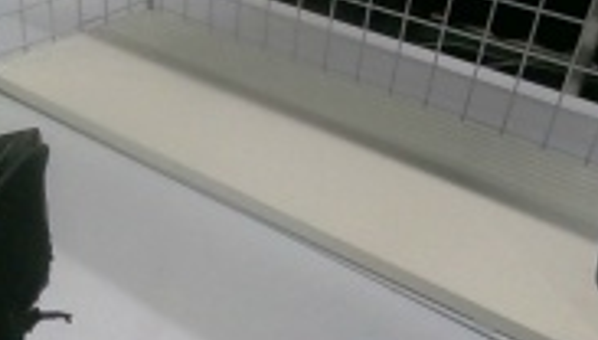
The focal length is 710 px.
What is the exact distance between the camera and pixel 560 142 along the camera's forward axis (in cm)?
45.0

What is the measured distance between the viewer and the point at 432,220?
0.363m

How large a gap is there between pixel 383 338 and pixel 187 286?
8.9 cm

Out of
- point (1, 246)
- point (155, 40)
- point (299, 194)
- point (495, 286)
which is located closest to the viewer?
point (1, 246)

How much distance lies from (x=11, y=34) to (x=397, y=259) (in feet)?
1.148

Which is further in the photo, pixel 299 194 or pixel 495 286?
pixel 299 194

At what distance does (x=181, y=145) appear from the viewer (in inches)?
15.58

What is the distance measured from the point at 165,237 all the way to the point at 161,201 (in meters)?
0.030

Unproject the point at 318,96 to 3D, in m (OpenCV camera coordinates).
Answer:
(0.012, -0.048, 0.461)

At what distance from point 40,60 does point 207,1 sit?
0.563 feet

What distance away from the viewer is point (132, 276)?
1.056 feet

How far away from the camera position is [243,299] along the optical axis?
317 millimetres

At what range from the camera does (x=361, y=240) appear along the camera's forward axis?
1.128 ft

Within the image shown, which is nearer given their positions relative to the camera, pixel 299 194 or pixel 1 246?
pixel 1 246

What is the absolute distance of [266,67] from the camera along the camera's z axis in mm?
490

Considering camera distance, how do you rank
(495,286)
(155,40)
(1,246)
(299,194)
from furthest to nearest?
(155,40) > (299,194) > (495,286) > (1,246)

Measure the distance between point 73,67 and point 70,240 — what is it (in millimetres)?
164

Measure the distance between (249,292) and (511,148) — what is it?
0.196m

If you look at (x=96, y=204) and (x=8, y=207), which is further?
(x=96, y=204)

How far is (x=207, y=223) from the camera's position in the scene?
0.359 meters

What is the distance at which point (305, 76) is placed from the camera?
483mm

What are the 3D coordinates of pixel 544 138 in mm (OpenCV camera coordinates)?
(150, -20, 448)

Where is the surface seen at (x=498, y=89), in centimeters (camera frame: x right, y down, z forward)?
(13.7, -5.6, 49.9)
